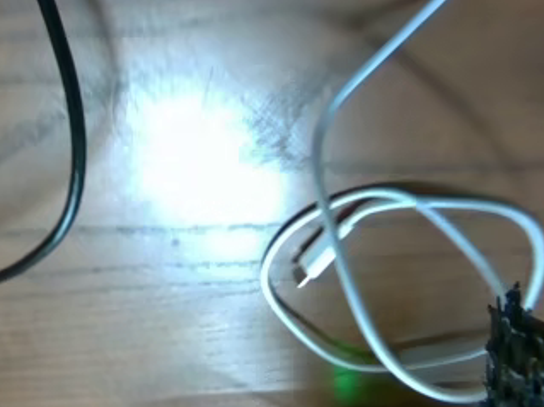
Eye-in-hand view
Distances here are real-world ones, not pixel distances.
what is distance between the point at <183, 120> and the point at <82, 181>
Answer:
about 43 millimeters
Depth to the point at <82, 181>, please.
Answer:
about 188 millimeters
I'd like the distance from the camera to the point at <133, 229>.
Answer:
about 207 millimeters
